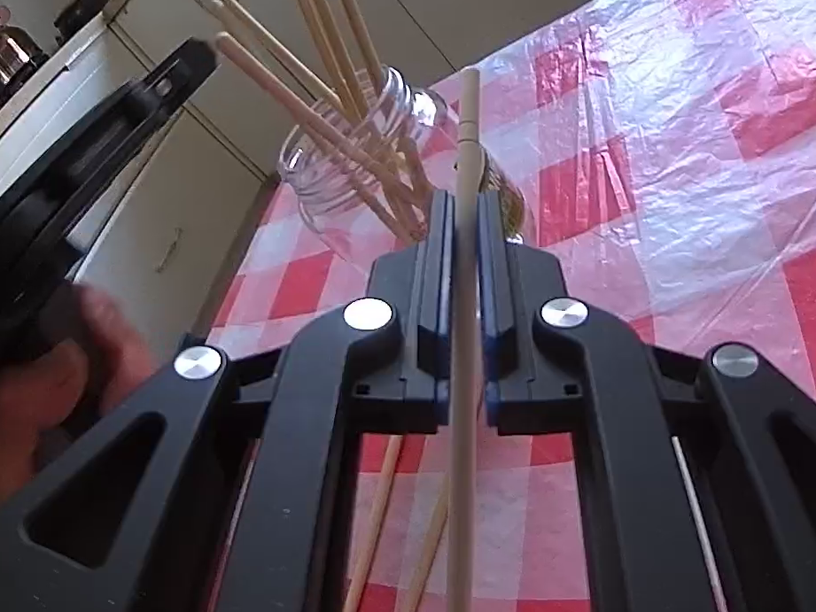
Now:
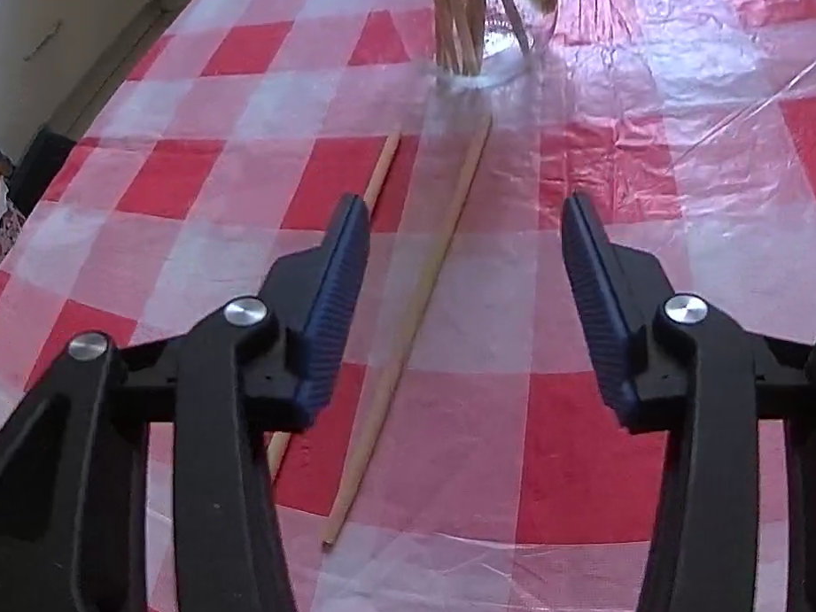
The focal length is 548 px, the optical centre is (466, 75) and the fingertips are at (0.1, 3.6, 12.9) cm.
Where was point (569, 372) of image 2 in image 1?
[548, 599]
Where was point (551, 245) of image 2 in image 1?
[541, 484]
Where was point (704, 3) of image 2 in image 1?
[701, 137]
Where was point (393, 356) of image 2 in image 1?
[416, 581]
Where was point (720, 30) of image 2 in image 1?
[719, 174]
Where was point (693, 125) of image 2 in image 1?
[685, 320]
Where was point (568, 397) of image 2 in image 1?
out of view
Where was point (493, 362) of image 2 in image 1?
[489, 589]
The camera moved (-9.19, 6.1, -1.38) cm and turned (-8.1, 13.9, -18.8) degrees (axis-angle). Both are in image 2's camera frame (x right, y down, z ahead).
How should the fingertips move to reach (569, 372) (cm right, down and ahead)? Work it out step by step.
In image 1: (548, 599)
Lens distortion: too large to triangulate
Depth by eye ~ 15.2 cm
Right of the camera ~ 3.2 cm
Down from the camera ~ 9.4 cm
From the fingertips = (right, down, depth) - fingertips = (3.2, 9.4, 15.2) - (0.1, 3.6, 12.9) = (3.1, 5.8, 2.3) cm
If I closed now, would that point be between the fingertips? no
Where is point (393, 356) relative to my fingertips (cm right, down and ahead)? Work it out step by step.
In image 1: (416, 581)
Lens distortion: too large to triangulate
Depth by eye ~ 16.8 cm
Right of the camera ~ -2.5 cm
Down from the camera ~ 9.6 cm
From the fingertips = (right, down, depth) - fingertips = (-2.5, 9.6, 16.8) - (0.1, 3.6, 12.9) = (-2.6, 6.0, 3.9) cm
If I closed now, would that point be between the fingertips? no
